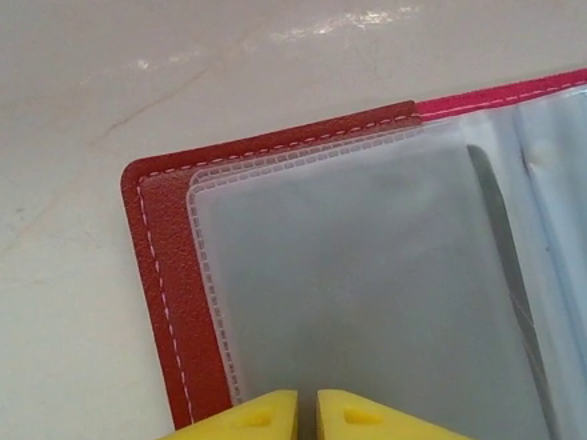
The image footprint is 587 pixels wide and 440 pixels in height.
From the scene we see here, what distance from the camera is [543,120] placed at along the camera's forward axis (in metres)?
0.109

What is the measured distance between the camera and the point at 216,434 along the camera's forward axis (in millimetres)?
74

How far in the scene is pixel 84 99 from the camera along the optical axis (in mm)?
112

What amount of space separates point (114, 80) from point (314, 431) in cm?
8.3

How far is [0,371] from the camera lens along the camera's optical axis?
105 mm

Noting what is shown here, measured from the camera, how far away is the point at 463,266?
104 millimetres

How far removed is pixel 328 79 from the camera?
11.2 centimetres

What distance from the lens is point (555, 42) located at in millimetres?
112

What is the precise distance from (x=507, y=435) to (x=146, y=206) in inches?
3.32

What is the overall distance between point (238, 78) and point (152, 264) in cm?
4.3

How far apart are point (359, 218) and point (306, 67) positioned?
35mm

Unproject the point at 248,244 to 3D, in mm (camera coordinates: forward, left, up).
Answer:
(105, 9, -5)

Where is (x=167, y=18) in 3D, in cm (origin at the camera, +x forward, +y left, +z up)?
(11.4, 2.7, 4.4)

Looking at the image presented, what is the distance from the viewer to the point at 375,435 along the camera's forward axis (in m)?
0.072

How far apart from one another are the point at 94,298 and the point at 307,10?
7.6cm

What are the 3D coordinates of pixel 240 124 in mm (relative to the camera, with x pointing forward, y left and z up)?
(111, 11, 20)

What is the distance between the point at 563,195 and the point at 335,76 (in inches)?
2.09

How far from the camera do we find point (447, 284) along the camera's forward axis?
0.103m
